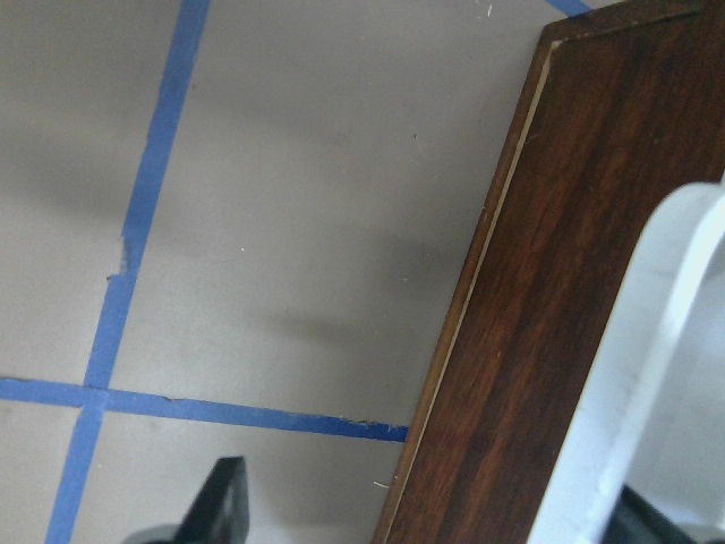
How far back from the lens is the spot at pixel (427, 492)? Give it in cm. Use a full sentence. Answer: The spot at pixel (427, 492) appears at a camera distance of 26.5 centimeters.
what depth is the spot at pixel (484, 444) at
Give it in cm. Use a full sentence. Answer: The z-distance from the camera to the spot at pixel (484, 444) is 23.8 centimeters.
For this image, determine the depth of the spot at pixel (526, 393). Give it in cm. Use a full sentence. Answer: The depth of the spot at pixel (526, 393) is 22.4 centimeters.
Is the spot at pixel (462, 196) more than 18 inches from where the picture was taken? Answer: No
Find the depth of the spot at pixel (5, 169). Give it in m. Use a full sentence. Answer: The camera is separated from the spot at pixel (5, 169) by 0.192 meters.
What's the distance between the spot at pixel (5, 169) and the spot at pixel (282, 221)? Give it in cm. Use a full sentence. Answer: The distance of the spot at pixel (5, 169) from the spot at pixel (282, 221) is about 10.7 centimeters.
